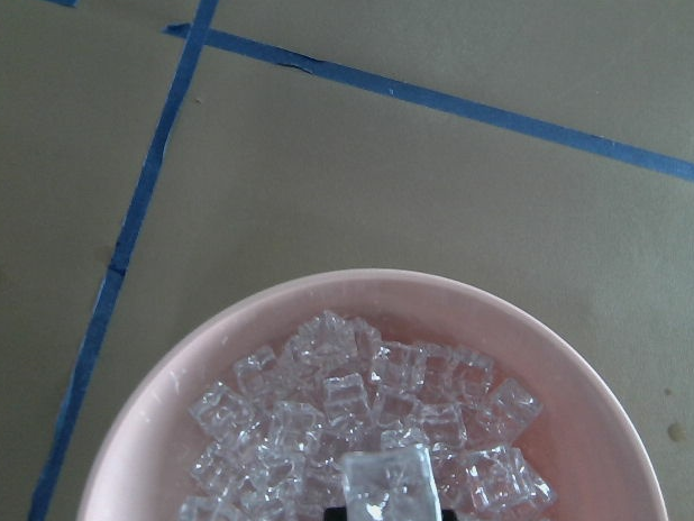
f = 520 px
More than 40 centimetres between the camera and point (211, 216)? no
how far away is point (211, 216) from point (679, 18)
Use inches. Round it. 12 inches
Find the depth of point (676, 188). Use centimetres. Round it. 29 centimetres
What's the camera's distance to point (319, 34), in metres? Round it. 0.30 metres
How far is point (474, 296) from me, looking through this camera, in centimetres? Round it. 18 centimetres
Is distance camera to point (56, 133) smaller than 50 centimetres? yes
